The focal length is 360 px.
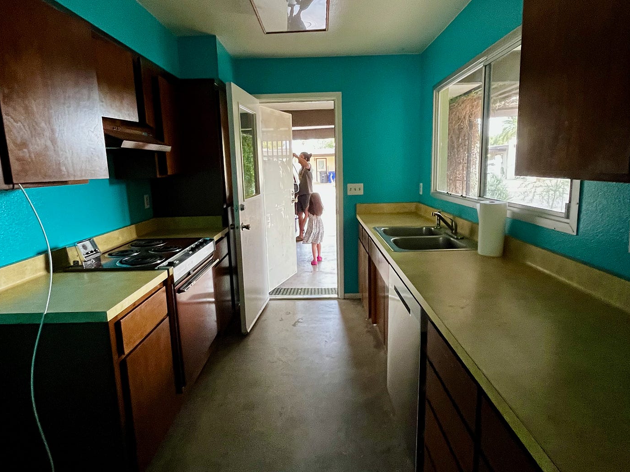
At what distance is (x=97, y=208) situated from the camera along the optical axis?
2191 millimetres

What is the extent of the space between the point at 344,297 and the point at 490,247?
206cm

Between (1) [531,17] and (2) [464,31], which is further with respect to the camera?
(2) [464,31]

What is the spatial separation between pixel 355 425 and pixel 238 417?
65cm

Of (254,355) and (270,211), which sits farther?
(270,211)

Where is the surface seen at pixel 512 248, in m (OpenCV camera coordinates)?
(0.98, 0.06, 1.80)

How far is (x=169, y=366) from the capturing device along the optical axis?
71.8 inches

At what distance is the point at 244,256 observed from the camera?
111 inches

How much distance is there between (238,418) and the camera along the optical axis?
2.00 meters

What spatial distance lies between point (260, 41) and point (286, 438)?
2.84 metres

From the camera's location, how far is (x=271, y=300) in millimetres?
3702

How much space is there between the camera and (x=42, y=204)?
1.75 m

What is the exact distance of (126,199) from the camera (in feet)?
8.37

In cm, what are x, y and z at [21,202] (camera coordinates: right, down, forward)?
(-135, -16, 164)

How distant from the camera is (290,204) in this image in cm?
441

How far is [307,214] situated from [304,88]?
7.85 feet

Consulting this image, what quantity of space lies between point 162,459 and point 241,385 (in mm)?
633

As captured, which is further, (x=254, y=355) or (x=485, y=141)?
(x=254, y=355)

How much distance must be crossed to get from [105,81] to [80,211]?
0.73m

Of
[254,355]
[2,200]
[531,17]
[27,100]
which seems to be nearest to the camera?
[531,17]

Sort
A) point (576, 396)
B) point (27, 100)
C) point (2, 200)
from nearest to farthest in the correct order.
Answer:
point (576, 396) → point (27, 100) → point (2, 200)

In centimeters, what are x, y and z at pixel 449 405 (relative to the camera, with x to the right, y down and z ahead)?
(41, 51, 110)

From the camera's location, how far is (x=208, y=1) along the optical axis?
88.2 inches
